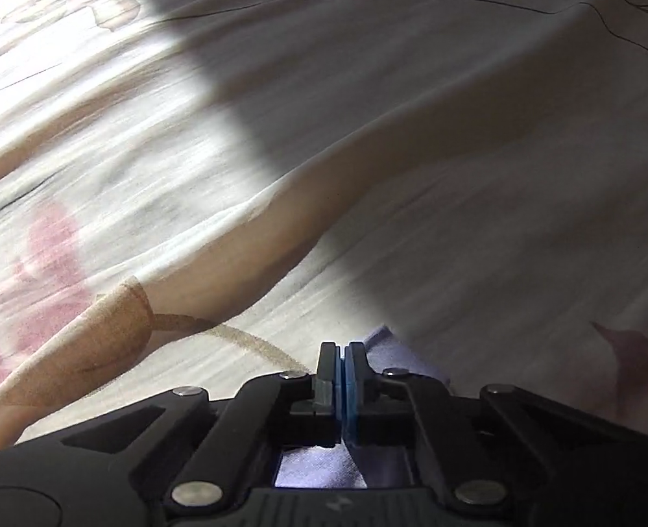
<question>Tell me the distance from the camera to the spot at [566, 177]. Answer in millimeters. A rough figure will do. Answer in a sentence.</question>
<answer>The distance between the lens and the spot at [566, 177] is 208mm.</answer>
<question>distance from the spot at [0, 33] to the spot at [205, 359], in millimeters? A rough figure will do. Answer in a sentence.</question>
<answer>distance from the spot at [0, 33] to the spot at [205, 359] is roughly 436mm</answer>
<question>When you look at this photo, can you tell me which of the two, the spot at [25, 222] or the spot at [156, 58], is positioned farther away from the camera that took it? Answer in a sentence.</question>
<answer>Between the spot at [25, 222] and the spot at [156, 58], the object deeper in the scene is the spot at [156, 58].</answer>
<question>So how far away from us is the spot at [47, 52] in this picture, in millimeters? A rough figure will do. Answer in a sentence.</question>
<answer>The distance from the camera to the spot at [47, 52] is 323mm.</answer>
